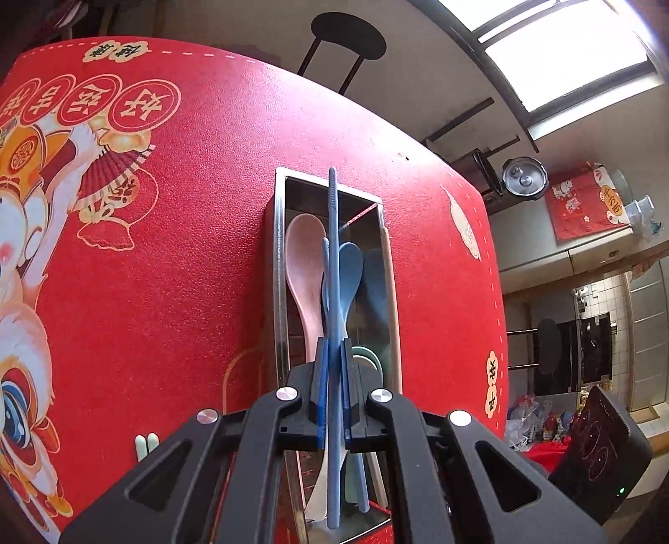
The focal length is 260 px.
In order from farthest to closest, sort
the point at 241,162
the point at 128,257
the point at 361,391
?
1. the point at 241,162
2. the point at 128,257
3. the point at 361,391

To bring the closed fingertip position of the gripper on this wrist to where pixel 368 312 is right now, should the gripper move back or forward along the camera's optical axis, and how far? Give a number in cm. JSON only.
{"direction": "forward", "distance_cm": 7.3}

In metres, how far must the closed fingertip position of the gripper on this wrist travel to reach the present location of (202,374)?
0.087

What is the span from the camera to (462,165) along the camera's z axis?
1.002 m

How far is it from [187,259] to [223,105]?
6.30 inches

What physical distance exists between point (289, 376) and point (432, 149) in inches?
54.63

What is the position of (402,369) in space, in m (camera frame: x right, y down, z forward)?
(0.069, 0.089, 0.236)

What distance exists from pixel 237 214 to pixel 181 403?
0.459 feet

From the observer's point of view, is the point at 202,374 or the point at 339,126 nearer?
the point at 202,374

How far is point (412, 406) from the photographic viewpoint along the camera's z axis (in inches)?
2.92

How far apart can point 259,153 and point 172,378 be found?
0.192 metres

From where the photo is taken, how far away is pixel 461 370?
0.293 meters

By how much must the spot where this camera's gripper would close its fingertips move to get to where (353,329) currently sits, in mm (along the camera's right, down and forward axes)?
(18, 7, 79)

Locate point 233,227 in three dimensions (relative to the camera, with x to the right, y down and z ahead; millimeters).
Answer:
(-72, -37, 177)

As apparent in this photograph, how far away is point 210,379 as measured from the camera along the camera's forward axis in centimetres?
14.3

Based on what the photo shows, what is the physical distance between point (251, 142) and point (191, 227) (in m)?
0.100

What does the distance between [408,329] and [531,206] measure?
5.489 feet

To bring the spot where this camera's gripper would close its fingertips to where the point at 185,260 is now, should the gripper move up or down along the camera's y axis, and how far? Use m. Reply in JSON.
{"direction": "up", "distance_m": 0.047}

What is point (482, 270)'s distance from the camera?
39.1 centimetres

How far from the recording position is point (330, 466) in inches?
4.16

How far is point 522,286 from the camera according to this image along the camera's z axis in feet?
5.077

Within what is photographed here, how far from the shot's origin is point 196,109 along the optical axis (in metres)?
0.176

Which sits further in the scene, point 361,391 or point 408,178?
point 408,178

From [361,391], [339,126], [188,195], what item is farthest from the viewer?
[339,126]

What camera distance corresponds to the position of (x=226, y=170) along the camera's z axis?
0.183 meters

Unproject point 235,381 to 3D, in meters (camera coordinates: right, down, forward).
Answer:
(-0.064, 0.068, 0.152)
